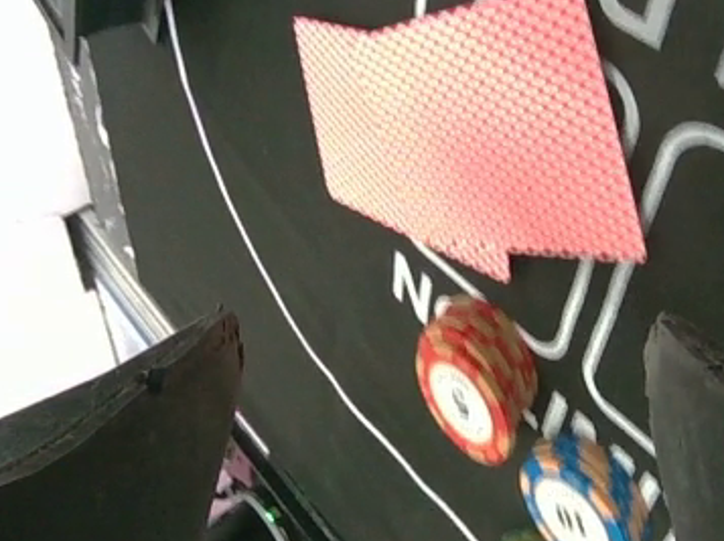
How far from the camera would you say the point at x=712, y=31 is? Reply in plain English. The depth is 13.7 centimetres.
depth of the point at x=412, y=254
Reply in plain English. Estimated at 26.0 centimetres.
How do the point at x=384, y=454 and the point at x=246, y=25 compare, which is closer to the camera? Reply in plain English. The point at x=246, y=25, I think.
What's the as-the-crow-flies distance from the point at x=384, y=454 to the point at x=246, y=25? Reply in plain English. Close to 19.1 centimetres.
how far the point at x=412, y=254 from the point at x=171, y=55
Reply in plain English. roughly 16.2 centimetres
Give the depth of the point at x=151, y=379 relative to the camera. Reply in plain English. Maybe 11.2 centimetres.
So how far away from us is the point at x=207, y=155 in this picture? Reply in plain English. Roughly 37.0 centimetres from the viewpoint.
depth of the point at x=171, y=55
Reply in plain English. Close to 35.2 centimetres.
